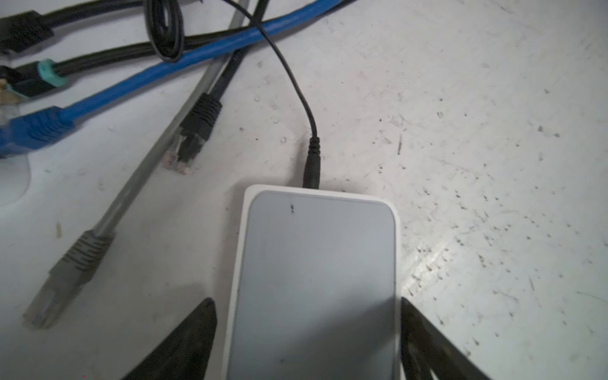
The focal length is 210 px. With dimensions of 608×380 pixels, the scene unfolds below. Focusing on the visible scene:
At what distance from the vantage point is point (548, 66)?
0.446 feet

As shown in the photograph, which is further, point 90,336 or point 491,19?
point 491,19

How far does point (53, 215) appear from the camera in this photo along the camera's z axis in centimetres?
11.3

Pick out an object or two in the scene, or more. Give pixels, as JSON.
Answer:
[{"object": "white switch", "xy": [315, 263]}, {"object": "thin black power lead", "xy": [312, 165]}]

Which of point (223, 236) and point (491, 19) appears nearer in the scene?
point (223, 236)

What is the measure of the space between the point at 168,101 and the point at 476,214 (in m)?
0.185

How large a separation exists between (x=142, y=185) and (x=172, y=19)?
0.279 ft

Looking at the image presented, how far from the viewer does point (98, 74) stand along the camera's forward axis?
12.7cm

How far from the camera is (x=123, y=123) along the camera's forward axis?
0.402ft

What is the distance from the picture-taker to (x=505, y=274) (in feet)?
0.368

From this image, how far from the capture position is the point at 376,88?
0.130 meters

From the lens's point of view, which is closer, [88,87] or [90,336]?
[90,336]

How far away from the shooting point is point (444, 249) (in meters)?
0.114

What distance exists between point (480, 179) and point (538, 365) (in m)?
0.089

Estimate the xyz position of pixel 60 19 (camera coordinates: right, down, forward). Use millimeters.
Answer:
(-137, -88, 120)

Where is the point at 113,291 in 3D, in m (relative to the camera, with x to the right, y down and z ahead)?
(-0.095, 0.050, 0.107)

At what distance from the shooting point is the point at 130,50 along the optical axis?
11.8 centimetres

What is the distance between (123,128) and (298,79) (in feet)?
0.343
